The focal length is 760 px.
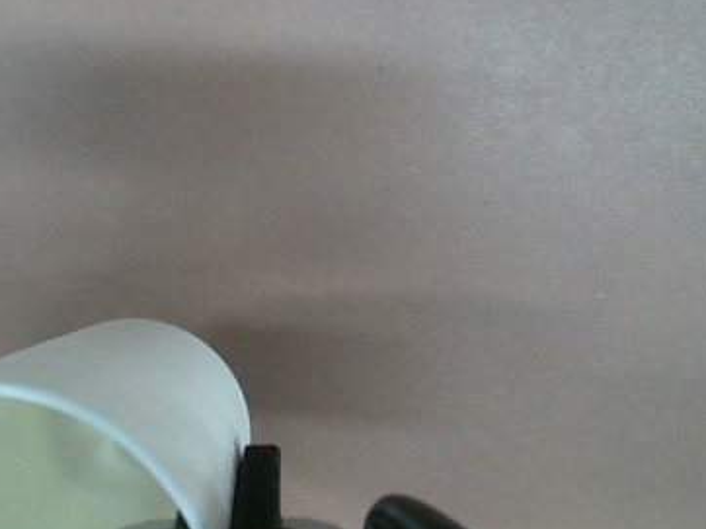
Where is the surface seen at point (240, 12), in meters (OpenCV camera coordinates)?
(-0.032, -0.073, 0.212)

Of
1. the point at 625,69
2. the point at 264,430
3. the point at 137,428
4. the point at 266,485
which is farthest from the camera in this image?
the point at 264,430

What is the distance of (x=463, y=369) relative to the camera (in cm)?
23.4

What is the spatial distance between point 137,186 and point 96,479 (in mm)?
85

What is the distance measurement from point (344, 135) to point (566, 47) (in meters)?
0.067

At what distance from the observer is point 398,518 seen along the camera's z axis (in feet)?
0.400

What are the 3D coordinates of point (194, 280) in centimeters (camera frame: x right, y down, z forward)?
(-4.9, 0.5, 22.9)

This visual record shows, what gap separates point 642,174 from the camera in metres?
0.220

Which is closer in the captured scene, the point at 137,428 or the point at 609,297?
the point at 137,428

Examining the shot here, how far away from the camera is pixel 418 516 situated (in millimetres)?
122

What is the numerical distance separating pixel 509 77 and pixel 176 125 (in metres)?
0.098

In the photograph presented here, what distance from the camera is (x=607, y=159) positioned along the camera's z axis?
0.720 feet

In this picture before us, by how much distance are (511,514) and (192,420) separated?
14.3 centimetres

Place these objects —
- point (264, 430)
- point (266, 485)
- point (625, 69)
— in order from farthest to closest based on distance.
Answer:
point (264, 430)
point (625, 69)
point (266, 485)

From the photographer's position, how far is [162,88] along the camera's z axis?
0.711ft

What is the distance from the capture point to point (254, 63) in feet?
0.705

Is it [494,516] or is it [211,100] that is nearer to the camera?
[211,100]

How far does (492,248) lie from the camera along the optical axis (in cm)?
22.6

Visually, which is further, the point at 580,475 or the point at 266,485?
the point at 580,475

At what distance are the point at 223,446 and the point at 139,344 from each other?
1.30 inches

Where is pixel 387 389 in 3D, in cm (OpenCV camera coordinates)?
(1.0, 3.8, 23.6)

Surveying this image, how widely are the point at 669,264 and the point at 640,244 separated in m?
0.010

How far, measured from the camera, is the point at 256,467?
0.150m
